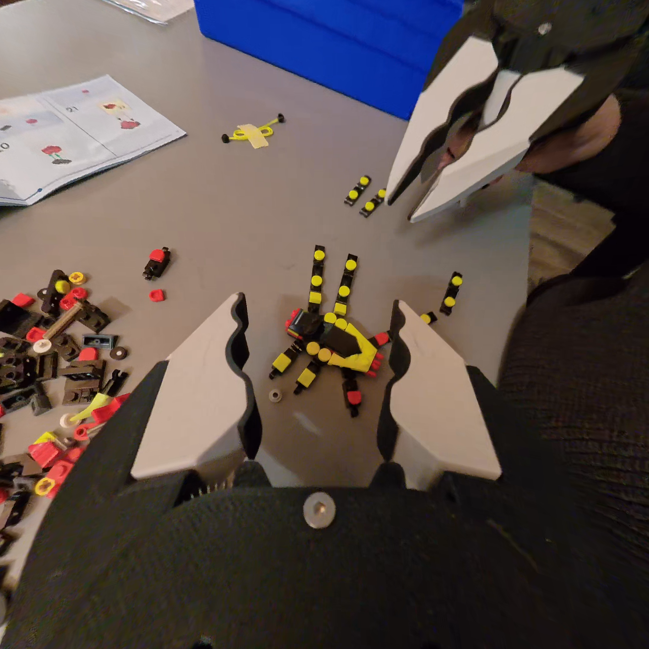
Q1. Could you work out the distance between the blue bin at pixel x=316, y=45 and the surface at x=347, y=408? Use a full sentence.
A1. The distance from the blue bin at pixel x=316, y=45 to the surface at x=347, y=408 is 375 millimeters.

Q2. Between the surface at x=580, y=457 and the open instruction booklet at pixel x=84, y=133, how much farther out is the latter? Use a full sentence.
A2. Behind the surface at x=580, y=457, at a greater camera distance, sits the open instruction booklet at pixel x=84, y=133, by 79 millimeters.

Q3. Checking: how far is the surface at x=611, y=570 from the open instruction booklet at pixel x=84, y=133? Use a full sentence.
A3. The distance from the surface at x=611, y=570 to the open instruction booklet at pixel x=84, y=133 is 439 millimeters.

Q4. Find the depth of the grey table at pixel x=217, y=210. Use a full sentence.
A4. In camera coordinates, the grey table at pixel x=217, y=210 has a depth of 219 millimeters.

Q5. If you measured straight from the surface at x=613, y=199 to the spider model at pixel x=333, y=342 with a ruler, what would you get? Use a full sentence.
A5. The spider model at pixel x=333, y=342 lies at a distance from the surface at x=613, y=199 of about 313 millimeters.

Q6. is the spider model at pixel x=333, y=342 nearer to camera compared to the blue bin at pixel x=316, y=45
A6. yes

